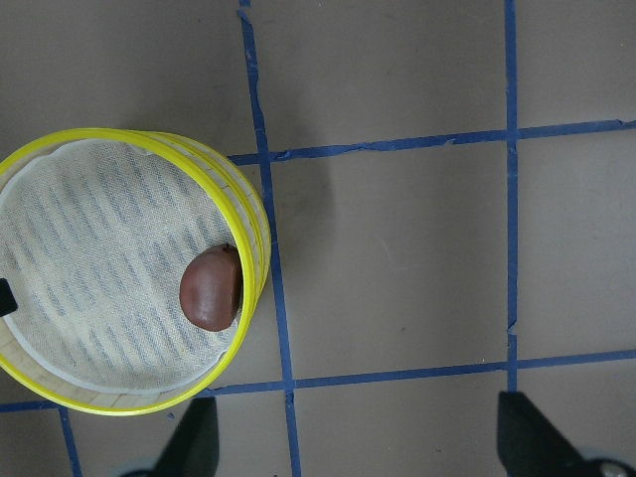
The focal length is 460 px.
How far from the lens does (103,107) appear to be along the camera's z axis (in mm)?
430

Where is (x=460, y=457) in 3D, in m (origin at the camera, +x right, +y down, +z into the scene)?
(0.152, 0.248, 0.510)

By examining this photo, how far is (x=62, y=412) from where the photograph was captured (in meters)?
0.50

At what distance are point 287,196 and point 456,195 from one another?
0.17 meters

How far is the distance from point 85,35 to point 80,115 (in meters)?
0.07

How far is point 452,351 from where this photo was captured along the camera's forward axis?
484 millimetres

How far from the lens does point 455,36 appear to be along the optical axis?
0.42m

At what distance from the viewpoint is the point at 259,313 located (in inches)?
18.64

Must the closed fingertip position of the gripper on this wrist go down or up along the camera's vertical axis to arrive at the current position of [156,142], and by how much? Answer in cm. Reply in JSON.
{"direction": "up", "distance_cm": 12.6}

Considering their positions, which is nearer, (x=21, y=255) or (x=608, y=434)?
(x=21, y=255)

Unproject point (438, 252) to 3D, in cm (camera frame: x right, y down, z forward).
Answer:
(11.5, 1.8, 46.2)

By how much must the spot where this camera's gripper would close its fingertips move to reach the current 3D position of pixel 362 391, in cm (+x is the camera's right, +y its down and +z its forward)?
(3.0, 10.7, 33.3)

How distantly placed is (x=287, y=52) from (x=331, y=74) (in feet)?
0.15

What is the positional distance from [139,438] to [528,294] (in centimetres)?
44.4

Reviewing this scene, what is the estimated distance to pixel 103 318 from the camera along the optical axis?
389 mm

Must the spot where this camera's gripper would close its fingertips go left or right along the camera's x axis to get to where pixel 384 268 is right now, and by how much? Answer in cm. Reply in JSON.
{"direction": "right", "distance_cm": 5.0}

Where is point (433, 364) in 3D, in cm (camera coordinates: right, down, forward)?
(11.6, 13.7, 48.7)

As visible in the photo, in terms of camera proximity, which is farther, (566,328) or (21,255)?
(566,328)

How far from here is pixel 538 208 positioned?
0.45m

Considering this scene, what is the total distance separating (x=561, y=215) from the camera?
455mm

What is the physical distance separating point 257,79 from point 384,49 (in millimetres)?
119

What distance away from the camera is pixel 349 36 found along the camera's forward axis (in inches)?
16.50

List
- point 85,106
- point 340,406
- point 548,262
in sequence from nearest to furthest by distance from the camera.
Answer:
point 85,106, point 548,262, point 340,406

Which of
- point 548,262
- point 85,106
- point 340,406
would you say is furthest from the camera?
point 340,406

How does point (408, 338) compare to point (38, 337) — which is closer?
point (38, 337)

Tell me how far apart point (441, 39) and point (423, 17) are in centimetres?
2.5

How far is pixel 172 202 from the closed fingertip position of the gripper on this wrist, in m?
0.26
